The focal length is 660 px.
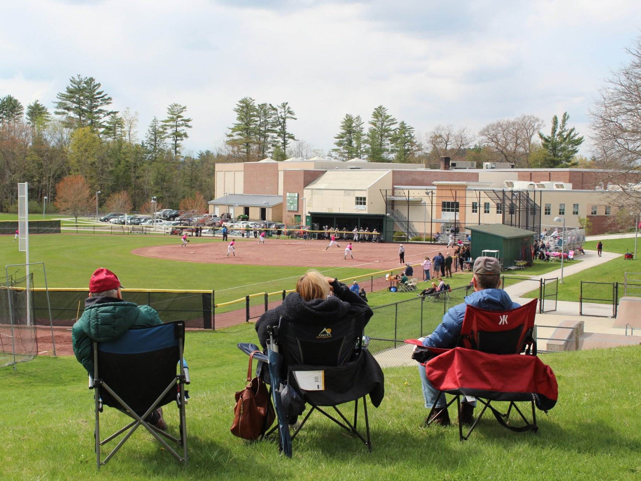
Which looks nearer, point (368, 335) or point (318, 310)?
point (318, 310)

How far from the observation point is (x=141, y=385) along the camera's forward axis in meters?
5.02

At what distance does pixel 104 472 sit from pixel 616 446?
12.8ft

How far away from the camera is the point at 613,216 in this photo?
58.6 m

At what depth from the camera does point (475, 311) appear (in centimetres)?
526

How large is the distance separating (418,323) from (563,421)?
12.7 meters

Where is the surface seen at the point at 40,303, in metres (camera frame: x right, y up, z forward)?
(-10.07, -2.27, 23.39)

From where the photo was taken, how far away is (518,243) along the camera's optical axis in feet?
132

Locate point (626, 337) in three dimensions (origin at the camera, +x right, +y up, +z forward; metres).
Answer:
(8.19, -2.59, 17.69)

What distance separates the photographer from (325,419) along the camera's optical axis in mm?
6189

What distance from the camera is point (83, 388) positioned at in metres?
13.3

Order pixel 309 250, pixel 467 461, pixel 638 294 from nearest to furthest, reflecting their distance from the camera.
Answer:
pixel 467 461, pixel 638 294, pixel 309 250

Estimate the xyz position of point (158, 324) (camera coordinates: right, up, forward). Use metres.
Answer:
(-1.29, -0.66, 5.18)

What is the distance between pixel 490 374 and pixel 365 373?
3.26ft

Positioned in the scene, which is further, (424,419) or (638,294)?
(638,294)

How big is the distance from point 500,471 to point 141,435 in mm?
2979

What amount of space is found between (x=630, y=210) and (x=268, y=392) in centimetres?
3402

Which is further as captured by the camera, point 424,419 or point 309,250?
point 309,250

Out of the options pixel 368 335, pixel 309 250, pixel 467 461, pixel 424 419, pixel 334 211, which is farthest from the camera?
pixel 334 211

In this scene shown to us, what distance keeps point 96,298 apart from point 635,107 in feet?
117

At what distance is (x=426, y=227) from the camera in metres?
71.7

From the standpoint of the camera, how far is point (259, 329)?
5356 mm

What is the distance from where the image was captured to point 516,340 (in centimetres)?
544
